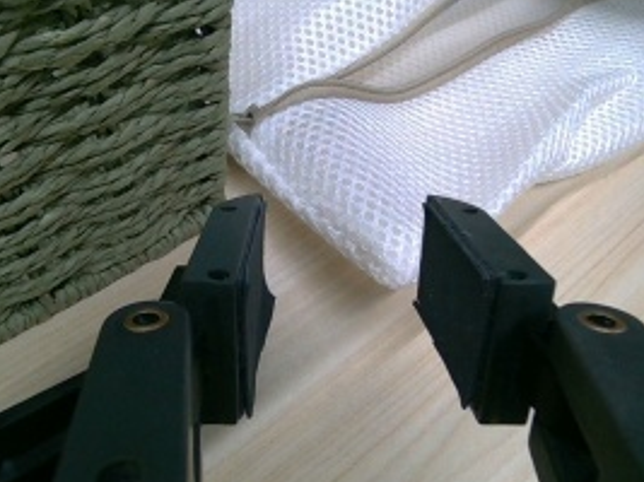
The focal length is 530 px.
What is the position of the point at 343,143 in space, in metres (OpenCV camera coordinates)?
(0.007, -0.032, 0.172)

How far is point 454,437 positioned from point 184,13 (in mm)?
131

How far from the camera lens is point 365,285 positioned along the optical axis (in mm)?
173

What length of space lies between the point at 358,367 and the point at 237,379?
7.9 cm

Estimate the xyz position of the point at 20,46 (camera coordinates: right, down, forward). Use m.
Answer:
(-0.053, -0.034, 0.090)

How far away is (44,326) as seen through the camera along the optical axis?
0.153m

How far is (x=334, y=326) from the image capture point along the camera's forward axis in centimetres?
16.4

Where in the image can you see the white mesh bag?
(473,104)

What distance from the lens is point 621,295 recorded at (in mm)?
183

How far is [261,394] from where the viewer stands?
15.1cm

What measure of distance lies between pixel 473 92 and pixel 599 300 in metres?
0.095

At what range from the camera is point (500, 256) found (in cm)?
8.6

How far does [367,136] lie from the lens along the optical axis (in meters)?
0.180

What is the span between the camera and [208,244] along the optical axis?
3.50 inches

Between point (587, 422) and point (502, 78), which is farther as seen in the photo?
point (502, 78)

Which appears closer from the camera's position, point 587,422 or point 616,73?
point 587,422

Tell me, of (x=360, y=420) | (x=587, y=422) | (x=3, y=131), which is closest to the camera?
(x=587, y=422)

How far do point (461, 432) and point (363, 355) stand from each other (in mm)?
36
